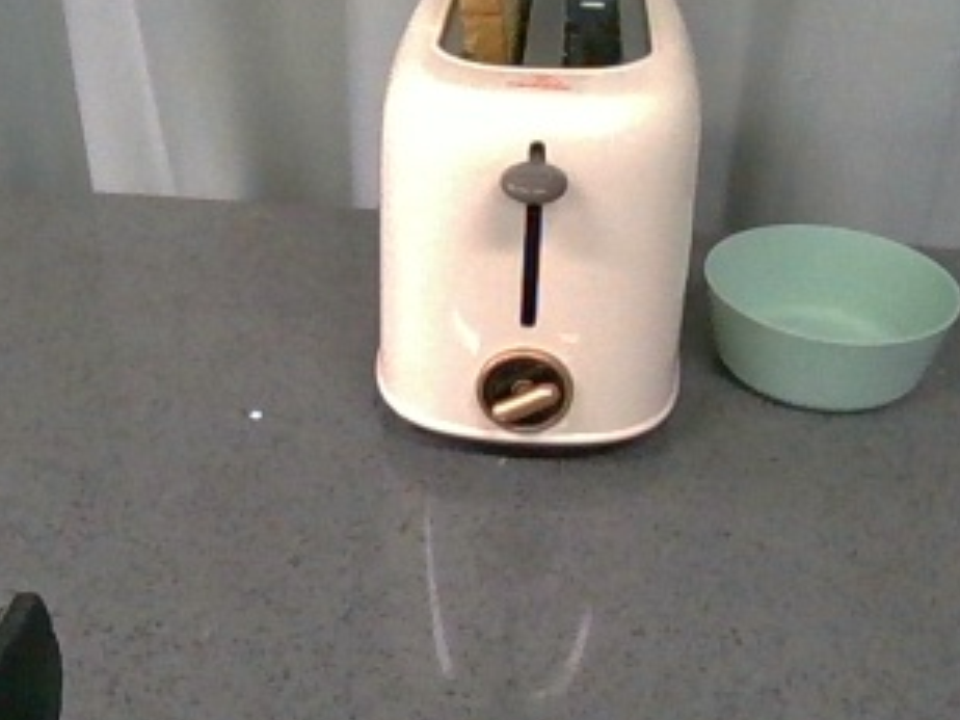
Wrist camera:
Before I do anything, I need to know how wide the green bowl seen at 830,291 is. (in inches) 4.3 inches
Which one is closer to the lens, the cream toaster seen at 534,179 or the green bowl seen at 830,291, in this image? The cream toaster
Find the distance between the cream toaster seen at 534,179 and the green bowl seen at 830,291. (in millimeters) 262 millimeters
